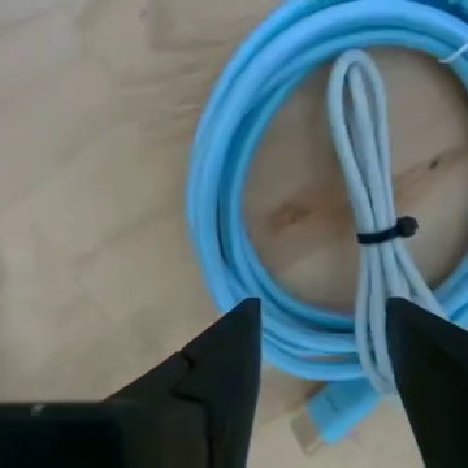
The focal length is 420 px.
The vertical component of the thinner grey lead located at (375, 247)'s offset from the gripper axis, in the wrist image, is 0.7 centimeters up.
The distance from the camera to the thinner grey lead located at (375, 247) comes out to 13.5 centimeters.
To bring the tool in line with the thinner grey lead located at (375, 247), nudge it right.
